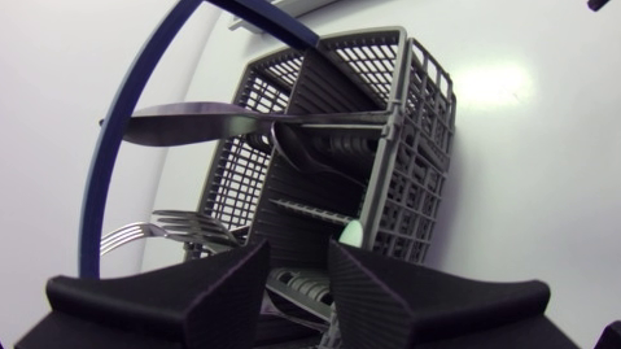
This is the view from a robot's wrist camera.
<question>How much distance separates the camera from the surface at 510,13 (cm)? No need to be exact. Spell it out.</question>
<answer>Twenty-one centimetres.</answer>
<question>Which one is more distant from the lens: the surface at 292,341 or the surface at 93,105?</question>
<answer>The surface at 93,105.</answer>
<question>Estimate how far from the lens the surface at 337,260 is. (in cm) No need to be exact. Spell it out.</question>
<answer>Ten centimetres.</answer>
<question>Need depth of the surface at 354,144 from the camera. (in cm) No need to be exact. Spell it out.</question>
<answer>Seventeen centimetres.</answer>
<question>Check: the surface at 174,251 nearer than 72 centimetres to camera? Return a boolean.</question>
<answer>True</answer>
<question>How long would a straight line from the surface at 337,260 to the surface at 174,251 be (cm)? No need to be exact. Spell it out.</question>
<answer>Forty-seven centimetres.</answer>
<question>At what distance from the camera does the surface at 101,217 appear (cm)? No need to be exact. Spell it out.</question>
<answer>Ten centimetres.</answer>
